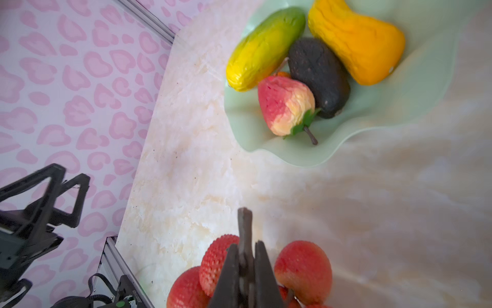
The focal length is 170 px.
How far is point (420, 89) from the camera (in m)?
0.115
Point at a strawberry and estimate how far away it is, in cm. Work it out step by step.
Location: (286, 107)
Opposite edges: (286, 135), (289, 78)
Size in the image = √((289 - 286)² + (135 - 78)²) = 57 px
Real size ≈ 5.2 cm
Depth = focal length × real size / size in the image = 170 × 5.2 / 57 = 15.5 cm
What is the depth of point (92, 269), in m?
0.554
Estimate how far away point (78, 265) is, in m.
0.530
